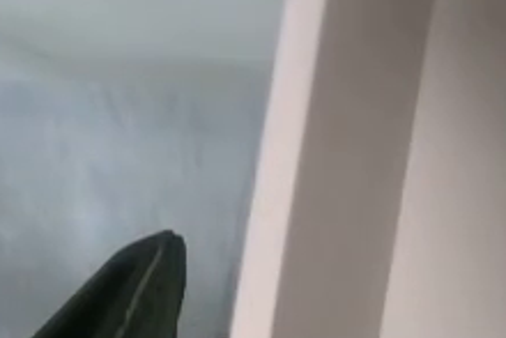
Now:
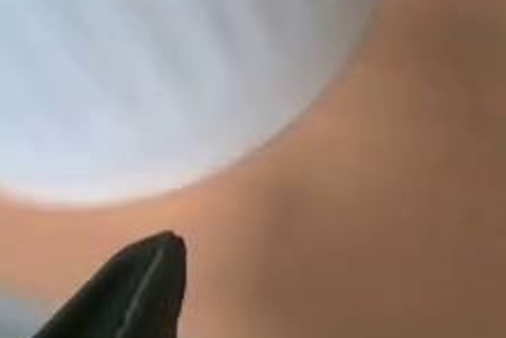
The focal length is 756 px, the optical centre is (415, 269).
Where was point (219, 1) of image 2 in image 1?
out of view
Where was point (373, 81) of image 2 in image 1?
out of view
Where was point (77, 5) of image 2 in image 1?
out of view
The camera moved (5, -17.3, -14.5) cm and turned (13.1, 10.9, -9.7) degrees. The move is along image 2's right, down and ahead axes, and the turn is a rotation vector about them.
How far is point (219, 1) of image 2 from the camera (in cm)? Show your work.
Match in image 1: out of view, so can't triangulate
Estimated depth ≈ 17.2 cm
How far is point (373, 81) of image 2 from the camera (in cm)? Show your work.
Match in image 1: out of view, so can't triangulate
Estimated depth ≈ 22.6 cm
